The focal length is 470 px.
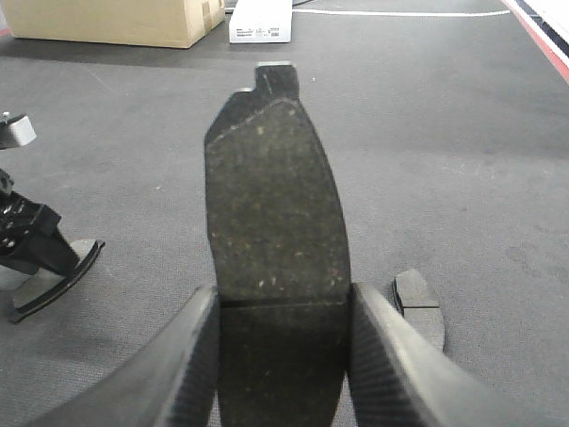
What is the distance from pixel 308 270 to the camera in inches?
4.69

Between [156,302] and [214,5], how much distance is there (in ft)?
3.05

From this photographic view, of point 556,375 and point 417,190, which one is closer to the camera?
point 556,375

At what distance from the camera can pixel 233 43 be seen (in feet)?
3.51

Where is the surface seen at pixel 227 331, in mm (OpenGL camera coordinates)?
(-15, -30, -121)

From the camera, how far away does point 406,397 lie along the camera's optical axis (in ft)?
0.25

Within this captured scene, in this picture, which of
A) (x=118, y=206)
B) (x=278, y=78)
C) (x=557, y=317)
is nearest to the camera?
(x=278, y=78)

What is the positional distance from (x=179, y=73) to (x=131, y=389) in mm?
930

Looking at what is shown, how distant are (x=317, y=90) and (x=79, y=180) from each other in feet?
1.45

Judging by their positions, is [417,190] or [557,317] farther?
[417,190]

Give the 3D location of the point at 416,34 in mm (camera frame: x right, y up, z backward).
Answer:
(316, 428, -1105)

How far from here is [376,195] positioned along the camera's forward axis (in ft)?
1.90

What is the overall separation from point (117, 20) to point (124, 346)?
2.842ft

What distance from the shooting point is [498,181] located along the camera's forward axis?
600 mm

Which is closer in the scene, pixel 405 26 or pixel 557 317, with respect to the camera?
pixel 557 317

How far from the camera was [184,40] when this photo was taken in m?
1.03

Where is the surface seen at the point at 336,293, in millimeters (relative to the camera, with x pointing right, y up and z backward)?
(13, -21, -120)

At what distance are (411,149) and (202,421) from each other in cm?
62.2

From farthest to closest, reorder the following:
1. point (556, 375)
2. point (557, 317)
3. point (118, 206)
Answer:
point (118, 206) > point (557, 317) > point (556, 375)

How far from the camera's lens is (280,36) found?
1063 millimetres

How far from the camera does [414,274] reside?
452mm

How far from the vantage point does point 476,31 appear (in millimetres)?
1106

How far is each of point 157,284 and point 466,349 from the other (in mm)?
292
